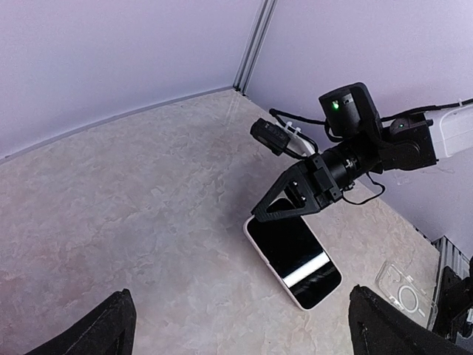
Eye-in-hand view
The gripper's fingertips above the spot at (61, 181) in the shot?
No
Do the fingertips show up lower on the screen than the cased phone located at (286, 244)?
Yes
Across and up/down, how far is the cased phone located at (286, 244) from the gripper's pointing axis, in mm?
Right: 64 mm; down: 138 mm
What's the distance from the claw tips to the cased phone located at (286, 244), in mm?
Approx. 249 mm
